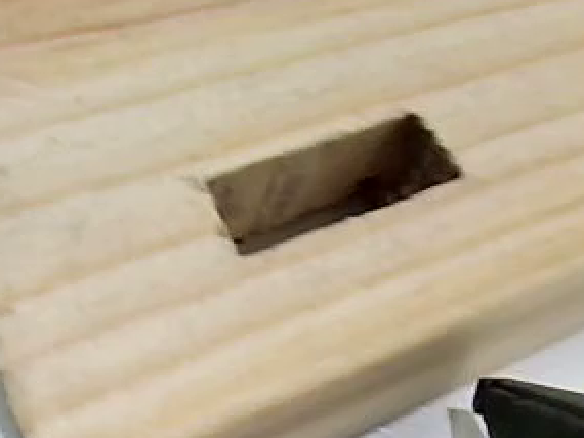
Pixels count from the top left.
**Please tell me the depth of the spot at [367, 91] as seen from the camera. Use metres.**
0.11 metres

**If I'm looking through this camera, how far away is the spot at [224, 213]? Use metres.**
0.10 metres

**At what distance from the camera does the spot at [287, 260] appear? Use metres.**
0.09 metres

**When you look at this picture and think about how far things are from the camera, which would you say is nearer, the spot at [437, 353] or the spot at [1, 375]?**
the spot at [1, 375]

